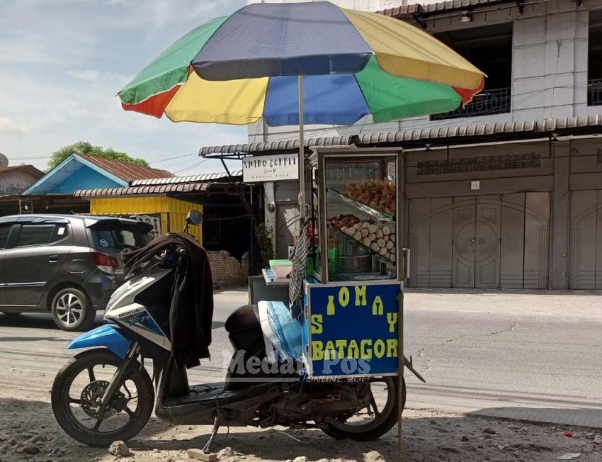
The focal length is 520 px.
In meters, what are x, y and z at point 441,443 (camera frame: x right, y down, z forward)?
(1.02, 1.54, 3.74)

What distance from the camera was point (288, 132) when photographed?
17094 millimetres

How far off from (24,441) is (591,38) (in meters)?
18.0

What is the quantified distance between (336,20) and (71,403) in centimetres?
313

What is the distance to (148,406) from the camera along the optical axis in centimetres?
355

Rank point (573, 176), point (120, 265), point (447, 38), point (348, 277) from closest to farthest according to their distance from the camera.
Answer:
point (348, 277) < point (120, 265) < point (573, 176) < point (447, 38)

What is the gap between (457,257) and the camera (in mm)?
14875

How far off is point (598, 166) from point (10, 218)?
1327 centimetres

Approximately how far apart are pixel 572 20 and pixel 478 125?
154 inches

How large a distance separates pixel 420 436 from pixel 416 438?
0.24ft

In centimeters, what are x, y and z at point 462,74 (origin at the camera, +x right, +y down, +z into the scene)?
(105, -102, 338)

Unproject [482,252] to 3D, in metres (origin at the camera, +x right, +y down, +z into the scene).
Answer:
(5.12, 0.61, 14.61)

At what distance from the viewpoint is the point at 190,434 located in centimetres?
382

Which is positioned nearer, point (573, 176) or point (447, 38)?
point (573, 176)

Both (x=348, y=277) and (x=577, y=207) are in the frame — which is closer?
(x=348, y=277)

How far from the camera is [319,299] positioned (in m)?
3.26

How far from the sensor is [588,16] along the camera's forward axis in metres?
14.1

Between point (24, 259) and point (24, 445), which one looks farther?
point (24, 259)

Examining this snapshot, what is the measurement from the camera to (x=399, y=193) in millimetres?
3400

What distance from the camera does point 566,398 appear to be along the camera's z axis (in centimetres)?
491

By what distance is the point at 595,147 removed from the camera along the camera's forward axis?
13.2 m

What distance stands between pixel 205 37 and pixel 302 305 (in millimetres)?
1851

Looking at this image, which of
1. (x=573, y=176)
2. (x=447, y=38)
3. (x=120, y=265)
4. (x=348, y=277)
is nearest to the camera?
(x=348, y=277)
